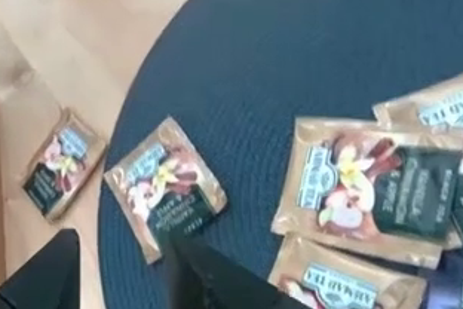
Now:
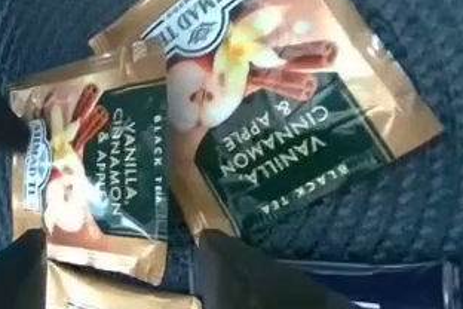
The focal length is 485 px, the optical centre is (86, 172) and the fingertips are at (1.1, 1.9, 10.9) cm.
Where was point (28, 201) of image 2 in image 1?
[304, 200]
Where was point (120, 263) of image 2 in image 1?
[392, 254]
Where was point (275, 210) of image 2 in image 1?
out of view
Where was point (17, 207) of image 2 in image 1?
[286, 200]
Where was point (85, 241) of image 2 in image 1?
[358, 235]
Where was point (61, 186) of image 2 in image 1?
[345, 197]
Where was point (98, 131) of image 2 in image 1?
[391, 169]
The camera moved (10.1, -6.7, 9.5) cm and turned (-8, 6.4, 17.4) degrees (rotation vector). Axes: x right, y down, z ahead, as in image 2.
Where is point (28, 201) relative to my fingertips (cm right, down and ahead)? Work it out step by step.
Same point in image 1: (304, 200)
Lens distortion: small
With the camera's turn undone = (304, 200) rotated by (8, -6.4, -17.4) degrees = (233, 77)
Disparity in x = 233 − 28 = 205 px
Pixels from centre = 233 − 86 = 147 px
Depth = (focal length × move right − pixels from centre × move ahead) / disparity = (485 × 10.1 − 147 × 9.5) / 205 = (4898.5 − 1396.5) / 205 = 3502 / 205 = 17.1 cm
Right of the camera = (x − centre x) × depth / focal length = (28 − 86) × 17.1 / 485 = -2.0 cm
Down from the camera = (y − centre y) × depth / focal length = (201 − 172) × 17.1 / 485 = 1.0 cm
Offset = (right, down, depth) − fingertips = (-2.0, 1.0, 17.1) − (1.1, 1.9, 10.9) = (-3.1, -0.9, 6.2) cm
Between the fingers? no
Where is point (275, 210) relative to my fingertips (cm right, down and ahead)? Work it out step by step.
Same point in image 1: out of view, so can't triangulate
Depth by eye ≈ 13.3 cm
Right of the camera = (x − centre x) × depth / focal length = (275 − 86) × 13.3 / 485 = 5.2 cm
Down from the camera = (y − centre y) × depth / focal length = (210 − 172) × 13.3 / 485 = 1.0 cm
Offset = (right, down, depth) − fingertips = (5.2, 1.0, 13.3) − (1.1, 1.9, 10.9) = (4.1, -0.9, 2.4) cm
Between the fingers? no
